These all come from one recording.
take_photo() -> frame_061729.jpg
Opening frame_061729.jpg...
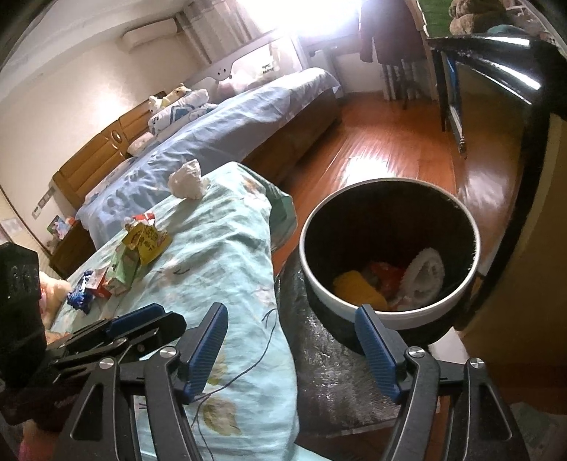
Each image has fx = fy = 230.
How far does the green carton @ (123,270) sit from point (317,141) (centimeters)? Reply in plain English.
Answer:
As the crow flies, point (317,141) to the green carton @ (123,270) is 152.4 cm.
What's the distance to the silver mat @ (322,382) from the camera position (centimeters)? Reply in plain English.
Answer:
Measured from the camera, the silver mat @ (322,382) is 33.4 cm away.
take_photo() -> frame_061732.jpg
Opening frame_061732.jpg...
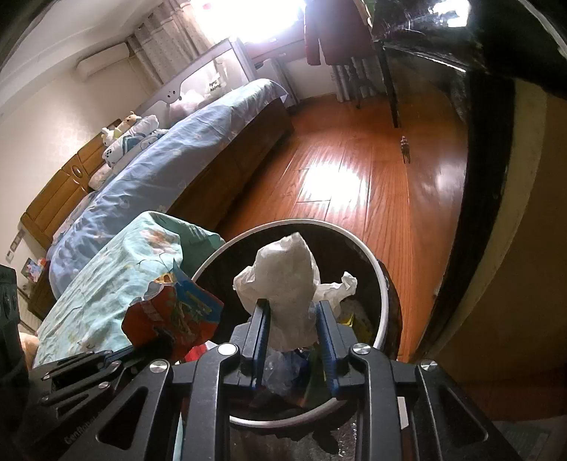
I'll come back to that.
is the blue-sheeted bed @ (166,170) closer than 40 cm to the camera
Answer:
No
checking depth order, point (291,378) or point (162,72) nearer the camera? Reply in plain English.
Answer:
Between point (291,378) and point (162,72), the lens is nearest to point (291,378).
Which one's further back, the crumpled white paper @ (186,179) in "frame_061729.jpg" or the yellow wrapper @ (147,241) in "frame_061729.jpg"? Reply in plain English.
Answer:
In terms of distance to the camera, between the crumpled white paper @ (186,179) in "frame_061729.jpg" and the yellow wrapper @ (147,241) in "frame_061729.jpg" the larger belongs to the crumpled white paper.
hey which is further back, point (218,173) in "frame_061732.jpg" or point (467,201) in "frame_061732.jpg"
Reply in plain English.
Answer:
Seen from the camera, of point (218,173) in "frame_061732.jpg" and point (467,201) in "frame_061732.jpg" the further one is point (218,173) in "frame_061732.jpg".
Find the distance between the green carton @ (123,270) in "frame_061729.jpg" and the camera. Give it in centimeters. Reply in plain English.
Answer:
The green carton @ (123,270) in "frame_061729.jpg" sits 27.6 cm from the camera.
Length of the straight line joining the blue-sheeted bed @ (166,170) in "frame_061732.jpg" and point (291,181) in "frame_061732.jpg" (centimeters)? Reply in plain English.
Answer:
The blue-sheeted bed @ (166,170) in "frame_061732.jpg" and point (291,181) in "frame_061732.jpg" sit about 64.2 cm from each other.
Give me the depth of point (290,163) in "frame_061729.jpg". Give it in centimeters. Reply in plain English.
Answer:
From the lens, point (290,163) in "frame_061729.jpg" is about 124.5 cm away.
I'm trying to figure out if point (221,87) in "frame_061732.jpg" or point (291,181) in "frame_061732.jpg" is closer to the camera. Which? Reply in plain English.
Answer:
Comparing point (221,87) in "frame_061732.jpg" with point (291,181) in "frame_061732.jpg", the nearer to the camera is point (291,181) in "frame_061732.jpg".
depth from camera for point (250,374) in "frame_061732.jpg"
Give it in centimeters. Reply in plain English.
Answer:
Along the camera's viewing axis, point (250,374) in "frame_061732.jpg" is 6.7 cm out.
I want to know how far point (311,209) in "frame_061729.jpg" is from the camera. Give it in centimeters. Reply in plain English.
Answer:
The estimated depth of point (311,209) in "frame_061729.jpg" from the camera is 102.6 cm.
